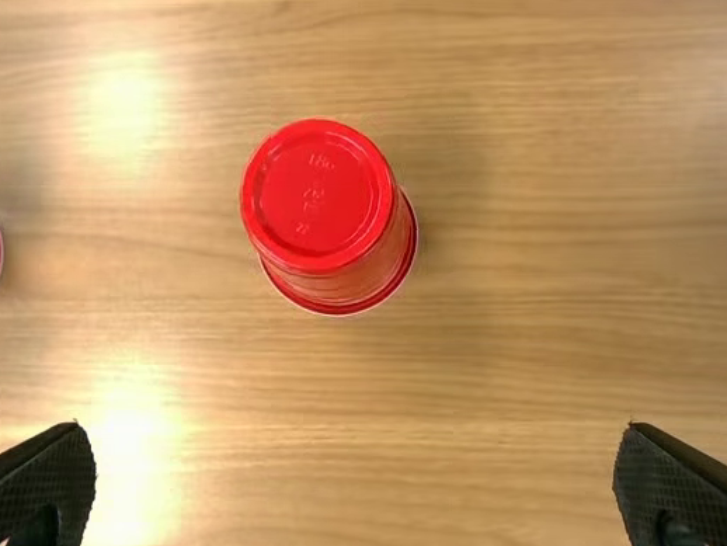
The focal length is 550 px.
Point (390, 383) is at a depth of 13 inches.
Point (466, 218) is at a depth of 13 inches.
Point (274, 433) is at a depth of 13 inches.
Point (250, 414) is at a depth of 13 inches.
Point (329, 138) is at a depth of 9 inches.
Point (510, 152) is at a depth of 13 inches.
